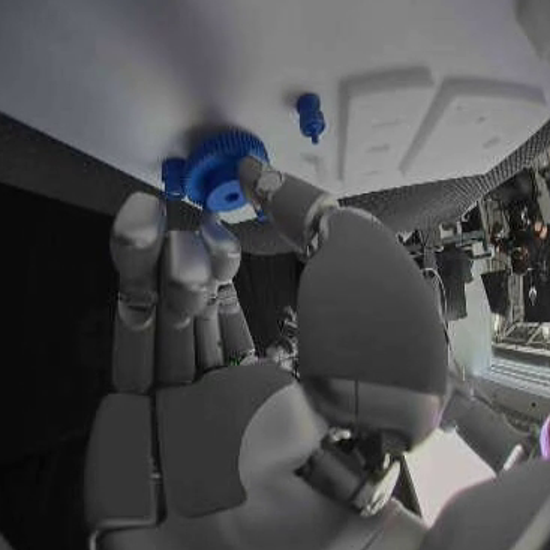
**Depth difference? the surface at 370,203 vs. the gear located at 218,170.**
17.3 cm farther.

**Depth ordering question: the surface at 203,101 in front of the surface at 197,153 relative to the camera? (Y/N)**
Y

**How far back from the lens is the small blue peg located at 309,116?**
9.0 cm, roughly.

**So which is further, the surface at 152,137 or the surface at 180,87?**
Looks like the surface at 152,137.

**What depth does the camera see the surface at 263,24 at?**
5.2 cm, roughly.

**How far is the surface at 152,90 from me, looking through this camera?**
Looks like 6.9 cm.

**What is the direct line distance between the small blue peg located at 309,116 and the gear located at 218,170?**
It comes to 6.1 cm.

